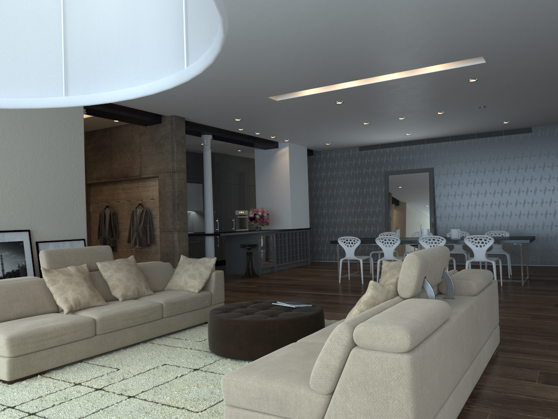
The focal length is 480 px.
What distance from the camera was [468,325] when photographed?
2.98 metres

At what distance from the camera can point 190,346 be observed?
14.6 ft

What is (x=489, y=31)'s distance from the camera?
4.89m

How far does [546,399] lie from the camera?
9.76 feet

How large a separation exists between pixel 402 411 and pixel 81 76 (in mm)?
1787

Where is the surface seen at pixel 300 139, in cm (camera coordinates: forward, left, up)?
(1119, -50, 161)

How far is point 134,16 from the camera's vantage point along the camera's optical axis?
778 millimetres

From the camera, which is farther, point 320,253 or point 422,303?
point 320,253

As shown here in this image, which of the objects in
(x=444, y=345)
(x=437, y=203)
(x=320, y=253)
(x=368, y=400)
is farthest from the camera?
(x=320, y=253)

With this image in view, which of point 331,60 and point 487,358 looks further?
point 331,60

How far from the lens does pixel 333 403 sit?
7.06 feet

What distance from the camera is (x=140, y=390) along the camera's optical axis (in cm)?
330

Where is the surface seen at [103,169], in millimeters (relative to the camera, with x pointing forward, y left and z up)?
(9160, 3321, 759)

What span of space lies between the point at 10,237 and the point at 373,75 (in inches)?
193

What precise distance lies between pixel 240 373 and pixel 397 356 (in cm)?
86

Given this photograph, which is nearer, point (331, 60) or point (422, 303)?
point (422, 303)

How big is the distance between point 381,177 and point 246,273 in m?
4.54

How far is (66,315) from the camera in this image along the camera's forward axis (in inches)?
164

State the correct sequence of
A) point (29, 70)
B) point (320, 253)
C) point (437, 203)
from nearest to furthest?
point (29, 70)
point (437, 203)
point (320, 253)

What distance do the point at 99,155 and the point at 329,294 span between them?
5152 mm

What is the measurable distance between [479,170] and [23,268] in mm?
9375

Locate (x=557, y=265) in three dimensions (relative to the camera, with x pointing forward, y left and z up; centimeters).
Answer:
(1021, -589, -118)

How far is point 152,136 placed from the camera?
848 cm
